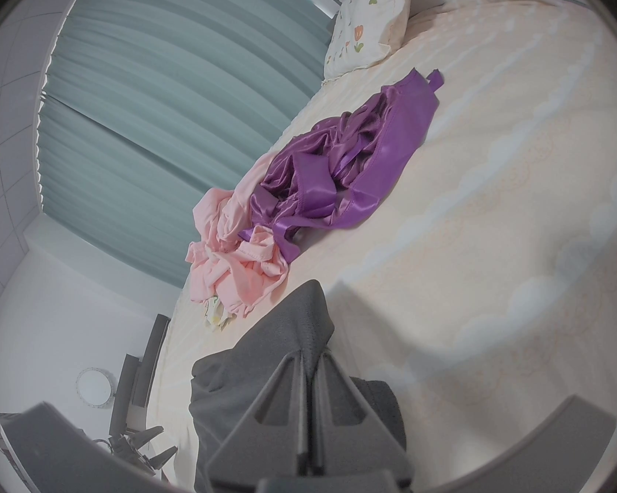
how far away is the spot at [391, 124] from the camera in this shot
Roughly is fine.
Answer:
16 centimetres
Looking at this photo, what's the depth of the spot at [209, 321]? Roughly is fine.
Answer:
29 centimetres
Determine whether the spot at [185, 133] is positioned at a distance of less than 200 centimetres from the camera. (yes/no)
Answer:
yes
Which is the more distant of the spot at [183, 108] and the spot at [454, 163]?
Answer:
the spot at [183, 108]
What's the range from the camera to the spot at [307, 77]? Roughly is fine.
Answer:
105 centimetres
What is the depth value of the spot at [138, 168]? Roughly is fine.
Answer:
126 centimetres
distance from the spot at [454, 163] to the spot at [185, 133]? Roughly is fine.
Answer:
169 centimetres
